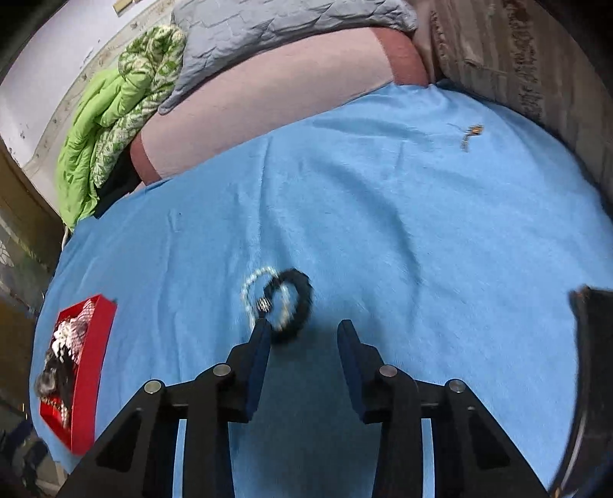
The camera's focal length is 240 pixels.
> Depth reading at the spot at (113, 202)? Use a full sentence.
The depth of the spot at (113, 202) is 0.546 m.
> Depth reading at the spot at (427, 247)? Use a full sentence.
The depth of the spot at (427, 247) is 0.165 m.
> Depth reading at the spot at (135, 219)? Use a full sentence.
The depth of the spot at (135, 219) is 0.421 m.
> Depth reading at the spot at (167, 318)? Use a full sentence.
The depth of the spot at (167, 318) is 0.217 m.
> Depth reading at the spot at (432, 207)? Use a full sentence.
The depth of the spot at (432, 207) is 0.183 m.
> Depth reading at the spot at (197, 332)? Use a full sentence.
The depth of the spot at (197, 332) is 0.193 m.
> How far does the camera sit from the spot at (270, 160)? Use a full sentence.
Measured from the camera, the spot at (270, 160) is 0.329 m away.
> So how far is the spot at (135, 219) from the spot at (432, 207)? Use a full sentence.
The distance separating the spot at (135, 219) and the spot at (432, 207) is roughly 0.546 m.
